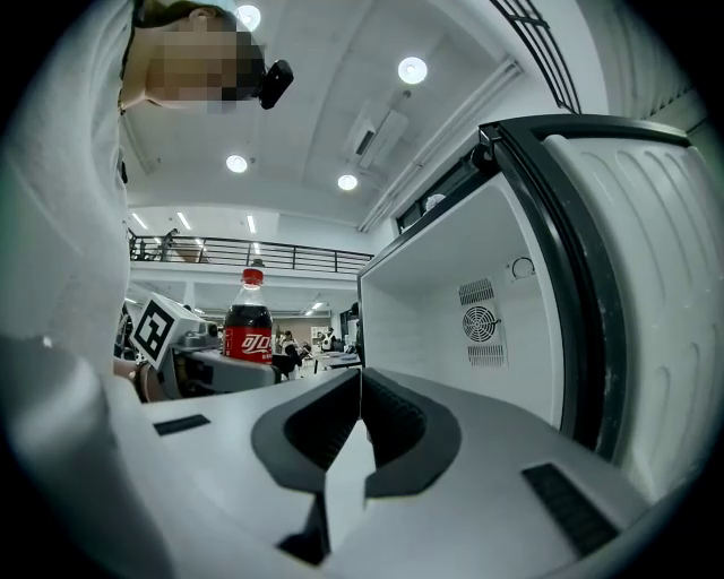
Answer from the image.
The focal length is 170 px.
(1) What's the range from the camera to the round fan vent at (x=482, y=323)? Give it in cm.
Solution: I'd estimate 34.0 centimeters.
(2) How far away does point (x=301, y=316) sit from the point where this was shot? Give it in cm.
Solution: It's roughly 542.9 centimeters from the lens.
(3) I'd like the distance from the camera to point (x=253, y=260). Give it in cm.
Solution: Looks like 372.5 centimeters.
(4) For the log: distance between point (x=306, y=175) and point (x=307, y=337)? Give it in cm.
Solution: Somewhere around 468.1 centimeters.
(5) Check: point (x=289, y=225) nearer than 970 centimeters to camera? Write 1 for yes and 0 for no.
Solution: 1
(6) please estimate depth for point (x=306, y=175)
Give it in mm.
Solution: It's roughly 3570 millimeters from the lens.
